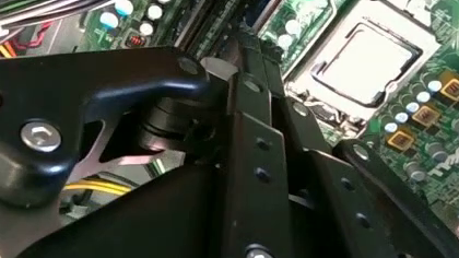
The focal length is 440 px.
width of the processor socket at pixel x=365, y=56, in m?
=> About 0.055 metres across.
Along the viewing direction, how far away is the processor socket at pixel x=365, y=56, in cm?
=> Around 19.5 centimetres.
